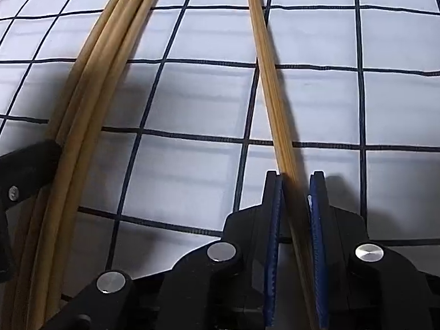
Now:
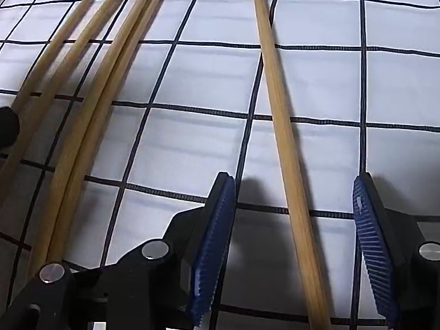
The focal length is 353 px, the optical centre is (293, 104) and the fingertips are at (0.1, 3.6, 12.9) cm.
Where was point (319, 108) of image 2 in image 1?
[319, 57]
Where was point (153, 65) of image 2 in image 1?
[165, 28]
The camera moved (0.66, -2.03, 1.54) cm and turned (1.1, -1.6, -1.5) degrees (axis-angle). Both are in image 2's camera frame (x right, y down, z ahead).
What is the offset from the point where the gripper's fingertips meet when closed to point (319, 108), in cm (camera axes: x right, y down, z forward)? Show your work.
Match in image 1: (319, 57)
Lens distortion: small
Corrected for the turn = (319, 57) rotated by (-1.1, 1.6, 1.5) degrees = (330, 65)
Disparity in y = 65 − 108 = -43 px
Pixels from centre = 65 − 104 = -39 px
Depth = (focal length × move down − pixels from centre × move ahead) ÷ disparity = (353 × (-2.03) − (-39) × 1.54) ÷ (-43) = (-716.59 − (-60.06)) ÷ (-43) = -656.53 ÷ (-43) = 15.3 cm
Right of the camera = (x − centre x) × depth ÷ focal length = (319 − 293) × 15.3 ÷ 353 = 1.1 cm
Down from the camera = (y − centre y) × depth ÷ focal length = (108 − 104) × 15.3 ÷ 353 = 0.2 cm
From the fingertips = (right, down, depth) − fingertips = (1.1, 0.2, 15.3) − (0.1, 3.6, 12.9) = (1.0, -3.4, 2.4) cm
Between the fingers? no
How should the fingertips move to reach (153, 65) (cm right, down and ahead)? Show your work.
Match in image 1: (165, 28)
Lens distortion: too large to triangulate
Depth by eye ≈ 16.5 cm
Right of the camera ≈ -7.0 cm
Down from the camera ≈ -1.9 cm
From the fingertips = (right, down, depth) − fingertips = (-7.0, -1.9, 16.5) − (0.1, 3.6, 12.9) = (-7.1, -5.5, 3.6) cm
Between the fingers? no
